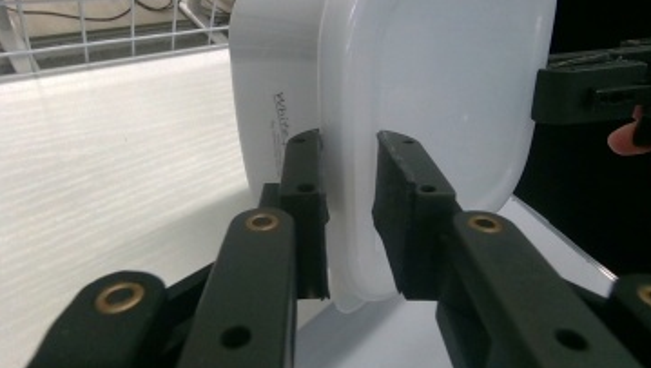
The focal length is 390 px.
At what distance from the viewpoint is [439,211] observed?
79mm

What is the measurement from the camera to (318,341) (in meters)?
0.36

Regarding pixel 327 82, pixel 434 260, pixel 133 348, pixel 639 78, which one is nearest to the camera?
pixel 133 348

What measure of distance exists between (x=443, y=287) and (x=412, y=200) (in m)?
0.02

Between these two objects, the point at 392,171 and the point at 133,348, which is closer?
the point at 133,348

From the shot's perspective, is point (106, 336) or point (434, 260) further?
point (434, 260)

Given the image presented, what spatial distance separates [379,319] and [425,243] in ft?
1.10

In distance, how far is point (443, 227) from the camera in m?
0.08

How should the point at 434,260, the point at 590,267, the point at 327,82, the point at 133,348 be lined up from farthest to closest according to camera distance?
the point at 590,267, the point at 327,82, the point at 434,260, the point at 133,348

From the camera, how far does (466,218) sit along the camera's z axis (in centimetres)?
7.3

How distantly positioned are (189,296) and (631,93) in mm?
177

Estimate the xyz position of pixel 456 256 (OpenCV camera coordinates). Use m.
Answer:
(0.023, 0.013, 0.069)

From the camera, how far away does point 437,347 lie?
0.39 metres

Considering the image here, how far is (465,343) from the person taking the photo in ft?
0.23

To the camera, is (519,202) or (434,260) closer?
(434,260)

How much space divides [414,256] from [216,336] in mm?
46

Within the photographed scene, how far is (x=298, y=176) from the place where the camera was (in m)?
0.09

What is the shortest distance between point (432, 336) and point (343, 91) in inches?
14.05

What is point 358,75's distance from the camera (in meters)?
0.11

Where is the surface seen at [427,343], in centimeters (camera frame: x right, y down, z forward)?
(10.1, 15.8, 39.3)

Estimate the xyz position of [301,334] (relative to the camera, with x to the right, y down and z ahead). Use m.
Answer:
(-0.021, 0.136, 0.358)

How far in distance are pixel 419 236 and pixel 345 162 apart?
0.142ft

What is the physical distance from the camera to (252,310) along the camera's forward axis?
0.05 meters
